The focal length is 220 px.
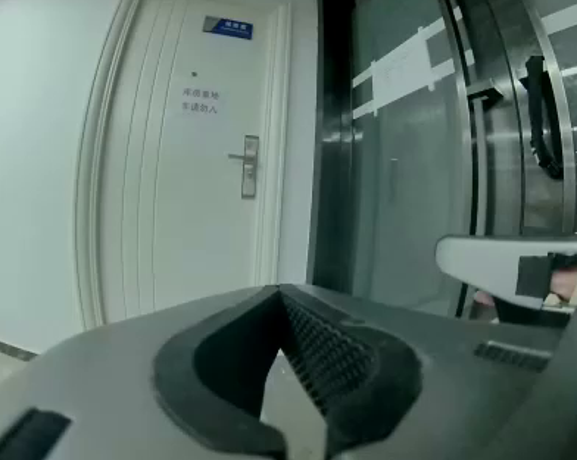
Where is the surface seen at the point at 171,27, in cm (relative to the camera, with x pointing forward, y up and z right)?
(81.2, 110.3, -66.4)

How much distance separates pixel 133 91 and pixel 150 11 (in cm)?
54.0

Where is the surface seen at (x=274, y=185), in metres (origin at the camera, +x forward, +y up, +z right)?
(1.161, 0.233, -0.074)

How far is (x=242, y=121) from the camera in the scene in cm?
107.6

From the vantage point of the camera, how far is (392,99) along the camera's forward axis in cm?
79.8

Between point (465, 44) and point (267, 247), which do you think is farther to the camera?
point (267, 247)

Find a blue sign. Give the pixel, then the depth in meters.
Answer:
(225,28), 0.912 meters

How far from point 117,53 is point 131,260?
44.20 inches

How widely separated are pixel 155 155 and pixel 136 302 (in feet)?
2.662

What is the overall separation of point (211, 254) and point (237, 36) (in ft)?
4.178

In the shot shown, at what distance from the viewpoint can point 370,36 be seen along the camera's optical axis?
84.6cm

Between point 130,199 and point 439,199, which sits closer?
point 439,199

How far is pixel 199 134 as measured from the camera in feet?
3.346

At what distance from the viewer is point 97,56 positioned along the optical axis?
0.689 m

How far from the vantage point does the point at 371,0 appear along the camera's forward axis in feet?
2.539

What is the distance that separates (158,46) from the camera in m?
0.823

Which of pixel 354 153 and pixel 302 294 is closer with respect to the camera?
pixel 302 294

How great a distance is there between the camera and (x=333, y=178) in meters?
1.186
